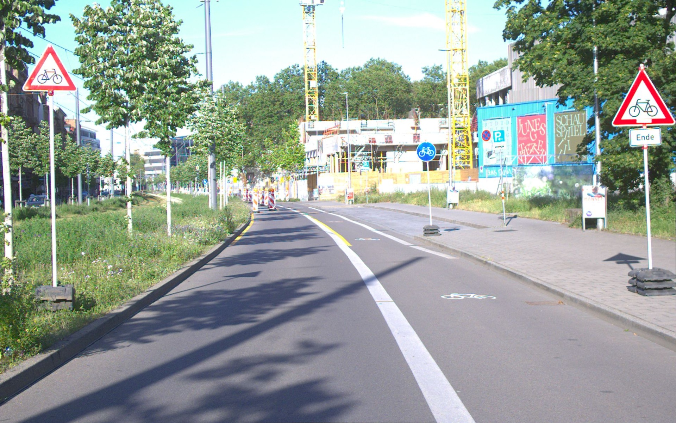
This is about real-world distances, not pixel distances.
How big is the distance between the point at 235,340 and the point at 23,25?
4.83 meters

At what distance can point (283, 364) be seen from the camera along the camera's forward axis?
10.4 metres

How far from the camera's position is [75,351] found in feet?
34.7

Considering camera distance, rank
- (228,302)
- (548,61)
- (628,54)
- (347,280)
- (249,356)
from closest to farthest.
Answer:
(249,356) < (228,302) < (347,280) < (628,54) < (548,61)

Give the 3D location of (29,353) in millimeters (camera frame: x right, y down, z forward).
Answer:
(-2489, 1181, 9805)

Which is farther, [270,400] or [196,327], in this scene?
[196,327]

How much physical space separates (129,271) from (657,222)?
57.8ft

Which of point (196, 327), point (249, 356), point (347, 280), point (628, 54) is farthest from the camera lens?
point (628, 54)

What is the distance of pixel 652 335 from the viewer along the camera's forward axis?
12.5 metres

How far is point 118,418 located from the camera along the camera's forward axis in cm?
794

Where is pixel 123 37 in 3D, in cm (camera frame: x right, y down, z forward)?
(-426, -338, 2426)

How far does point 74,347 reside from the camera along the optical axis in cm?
1062

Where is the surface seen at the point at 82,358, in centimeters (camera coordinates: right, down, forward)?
(-227, 134, 1081)

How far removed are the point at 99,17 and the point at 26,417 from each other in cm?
1726

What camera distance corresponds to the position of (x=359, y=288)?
60.3 feet

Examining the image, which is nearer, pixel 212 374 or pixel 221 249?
pixel 212 374

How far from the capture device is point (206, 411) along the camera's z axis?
27.1 feet

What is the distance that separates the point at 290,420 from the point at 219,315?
21.7 feet

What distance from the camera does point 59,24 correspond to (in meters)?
15.3

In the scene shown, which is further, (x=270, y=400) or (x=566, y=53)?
(x=566, y=53)

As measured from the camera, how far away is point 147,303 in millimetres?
14918

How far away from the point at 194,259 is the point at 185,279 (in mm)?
4070

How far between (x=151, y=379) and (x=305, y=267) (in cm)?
1327
